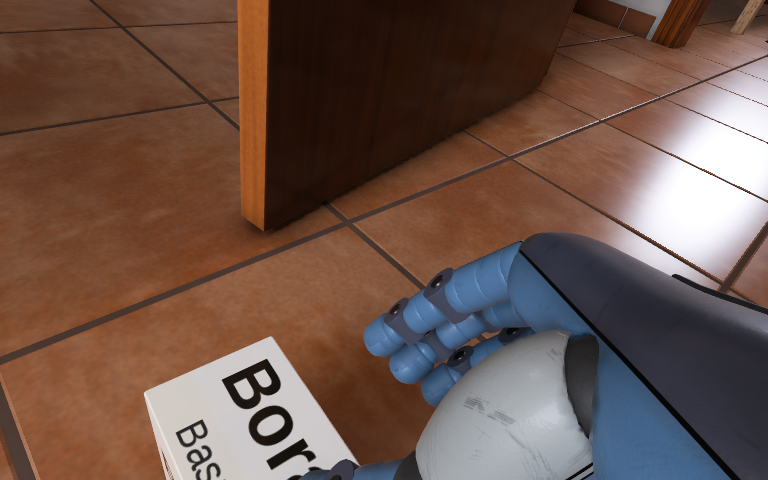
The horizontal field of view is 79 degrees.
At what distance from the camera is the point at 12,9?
78.9 centimetres

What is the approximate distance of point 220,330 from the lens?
0.369m

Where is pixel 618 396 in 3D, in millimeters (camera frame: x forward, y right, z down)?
(64, 32, 21)

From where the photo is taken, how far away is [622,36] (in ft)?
5.072

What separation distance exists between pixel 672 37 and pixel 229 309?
1.726 m

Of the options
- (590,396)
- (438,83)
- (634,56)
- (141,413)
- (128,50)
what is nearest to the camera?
(590,396)

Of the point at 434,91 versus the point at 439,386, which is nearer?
the point at 439,386

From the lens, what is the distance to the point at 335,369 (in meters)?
0.361

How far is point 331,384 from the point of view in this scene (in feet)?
1.150

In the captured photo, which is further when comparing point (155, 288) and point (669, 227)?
point (669, 227)

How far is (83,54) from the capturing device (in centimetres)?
70.6

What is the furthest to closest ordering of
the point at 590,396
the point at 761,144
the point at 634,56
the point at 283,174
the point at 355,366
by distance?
the point at 634,56 > the point at 761,144 > the point at 283,174 > the point at 355,366 > the point at 590,396

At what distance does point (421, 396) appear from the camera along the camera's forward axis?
35.7cm

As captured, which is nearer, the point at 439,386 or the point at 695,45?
the point at 439,386

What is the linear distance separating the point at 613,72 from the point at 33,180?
1232mm

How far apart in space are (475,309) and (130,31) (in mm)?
906

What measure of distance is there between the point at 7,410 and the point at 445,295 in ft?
1.030

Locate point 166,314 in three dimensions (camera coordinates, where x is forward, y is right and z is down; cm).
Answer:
(37.2, -17.5, 6.0)

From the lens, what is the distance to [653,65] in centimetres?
131.2

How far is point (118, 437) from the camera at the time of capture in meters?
0.294

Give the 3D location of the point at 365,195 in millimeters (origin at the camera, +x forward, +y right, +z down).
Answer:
(552, -22, -53)

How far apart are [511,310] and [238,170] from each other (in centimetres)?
46.4

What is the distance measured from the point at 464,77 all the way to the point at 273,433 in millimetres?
568
